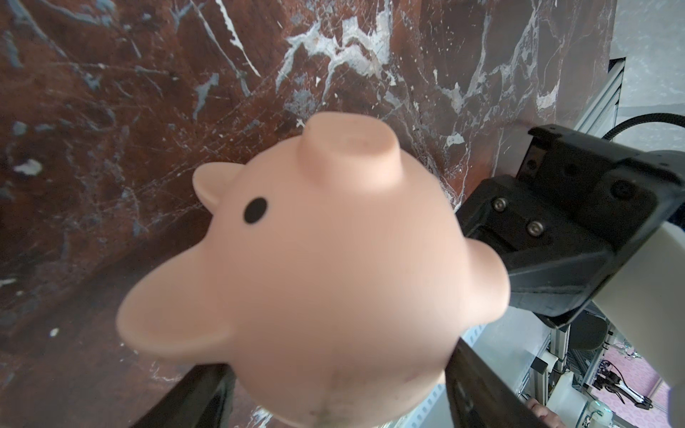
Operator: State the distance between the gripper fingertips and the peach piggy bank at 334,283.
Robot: 4.9 cm
